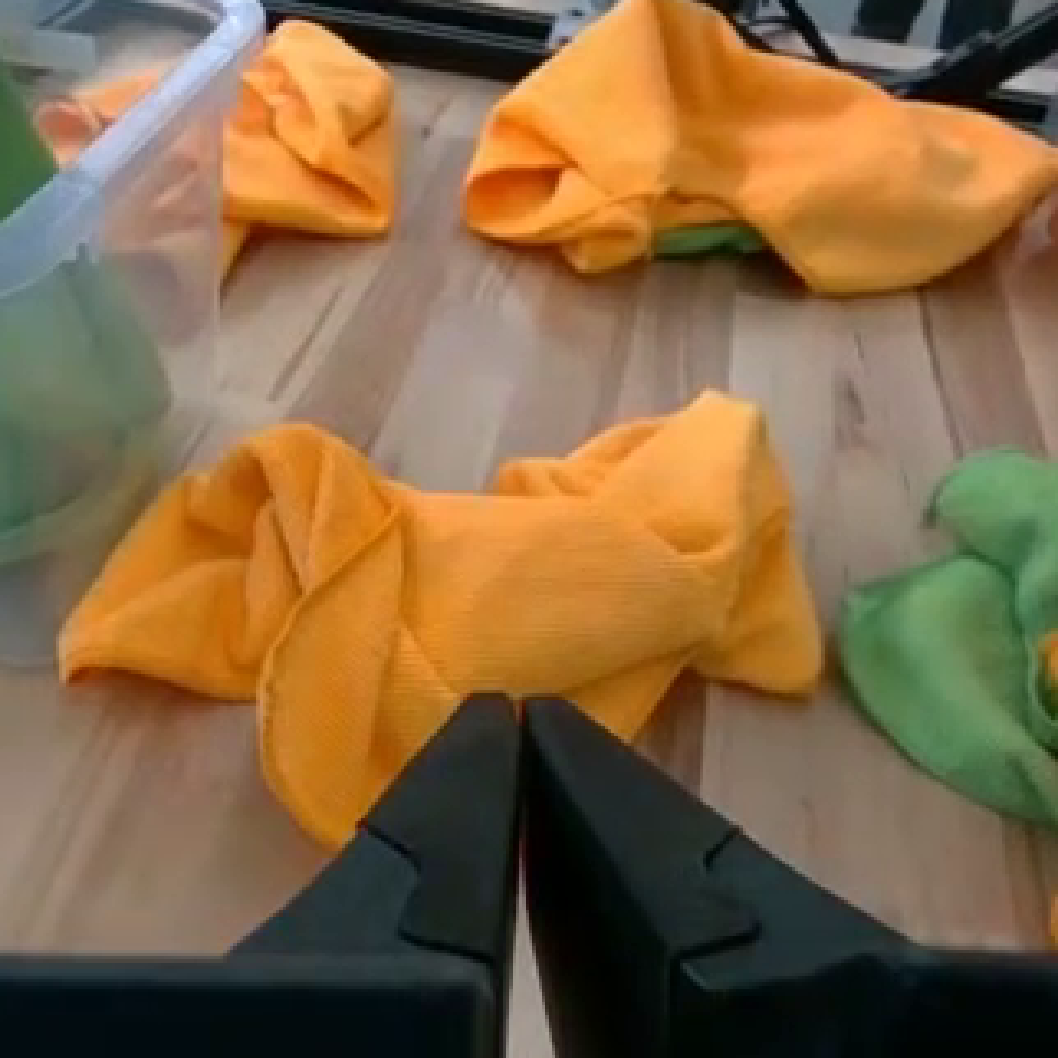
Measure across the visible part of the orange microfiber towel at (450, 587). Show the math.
Actual size ~ 21.0 cm
Edge pixels: (169, 680), (781, 480)
Apparent size = sqrt((781 - 169)**2 + (680 - 480)**2) = 644 px
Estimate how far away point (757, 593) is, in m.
0.337
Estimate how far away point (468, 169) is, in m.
0.581
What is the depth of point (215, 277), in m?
0.378
